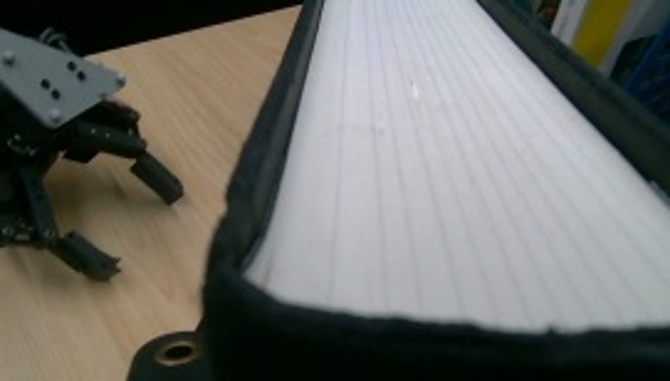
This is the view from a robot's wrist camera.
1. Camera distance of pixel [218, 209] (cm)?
approx. 41.1 centimetres
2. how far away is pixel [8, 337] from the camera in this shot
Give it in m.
approx. 0.322 metres
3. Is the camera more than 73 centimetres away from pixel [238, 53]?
nope
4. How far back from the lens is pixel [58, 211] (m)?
approx. 0.399 metres
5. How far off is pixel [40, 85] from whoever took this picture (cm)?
approx. 29.0 centimetres
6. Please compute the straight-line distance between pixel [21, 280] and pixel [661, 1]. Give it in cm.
approx. 42.7 centimetres
